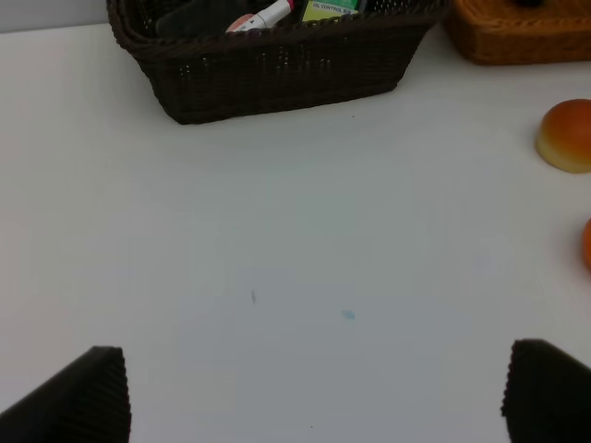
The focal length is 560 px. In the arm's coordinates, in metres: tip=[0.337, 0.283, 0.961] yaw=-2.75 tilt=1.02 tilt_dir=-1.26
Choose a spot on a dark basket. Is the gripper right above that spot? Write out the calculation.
Dark basket: pixel (278, 69)
Going straight down, the gripper lands: below the image
Offset right in the image ≈ 0.006 m
Offset up in the image ≈ 0.353 m
Image right, in the arm's axes = (cos(yaw), sin(yaw)) = (cos(-2.75), sin(-2.75)) = (-0.924, -0.382)
Image up, in the arm's axes = (-sin(yaw), cos(yaw)) = (0.382, -0.924)
Move = offset right × image right + offset up × image up = 0.006 × (-0.924, -0.382) + 0.353 × (0.382, -0.924) = (0.129, -0.328) m
Target = tip + move = (0.337, 0.283) + (0.129, -0.328) = (0.466, -0.045) m
Length of the move = √(0.129² + (-0.328)²) = 0.352 m
Lined up (within 0.02 m)? 0.352 ≥ 0.02, so no
